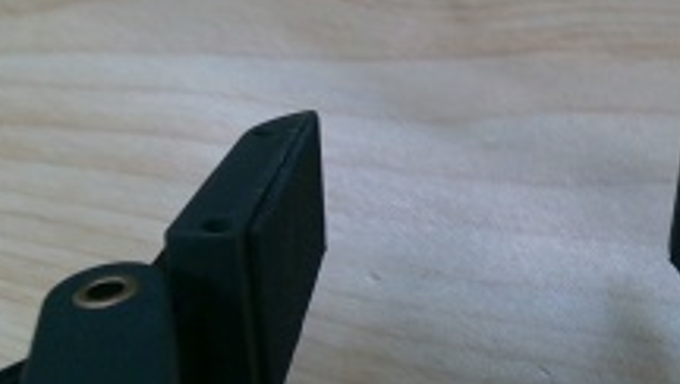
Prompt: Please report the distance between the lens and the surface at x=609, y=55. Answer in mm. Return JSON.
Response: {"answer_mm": 138}

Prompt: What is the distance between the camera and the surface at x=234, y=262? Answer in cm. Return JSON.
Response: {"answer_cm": 7.1}

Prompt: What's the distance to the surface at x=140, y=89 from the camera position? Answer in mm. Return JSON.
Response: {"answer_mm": 155}

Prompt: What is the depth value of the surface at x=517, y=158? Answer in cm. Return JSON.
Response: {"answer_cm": 13.1}

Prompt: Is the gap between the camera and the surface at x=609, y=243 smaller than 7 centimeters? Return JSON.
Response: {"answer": false}

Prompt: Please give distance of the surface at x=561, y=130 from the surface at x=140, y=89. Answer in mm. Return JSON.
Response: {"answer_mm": 91}

